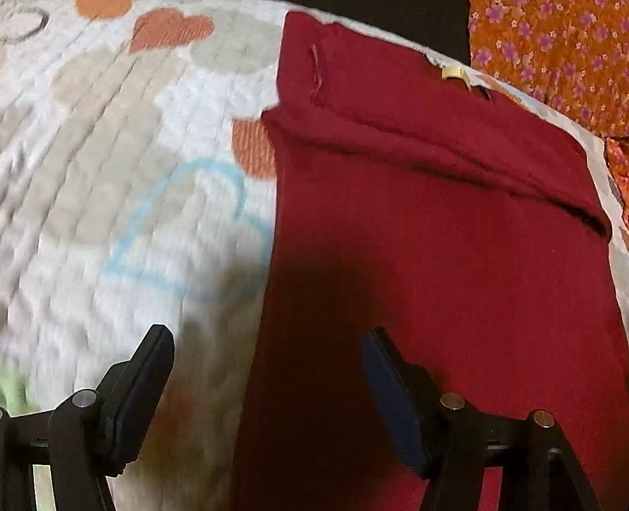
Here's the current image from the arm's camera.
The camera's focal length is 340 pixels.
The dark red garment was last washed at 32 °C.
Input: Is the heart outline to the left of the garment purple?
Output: No, the heart outline is light blue.
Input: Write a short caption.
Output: A folded dark red garment lies on a quilt in front of a black gripper.
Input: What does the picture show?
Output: A dark red piece of clothing is laid out on a pale quilt with hearts, with black gripper fingers at the bottom and an orange floral fabric at the top right.
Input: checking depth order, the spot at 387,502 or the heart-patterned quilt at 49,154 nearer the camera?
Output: the spot at 387,502
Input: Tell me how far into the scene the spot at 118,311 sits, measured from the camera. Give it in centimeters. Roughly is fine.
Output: 14 cm
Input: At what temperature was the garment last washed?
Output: 32 °C
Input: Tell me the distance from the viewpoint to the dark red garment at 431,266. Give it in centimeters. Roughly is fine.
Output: 19 cm
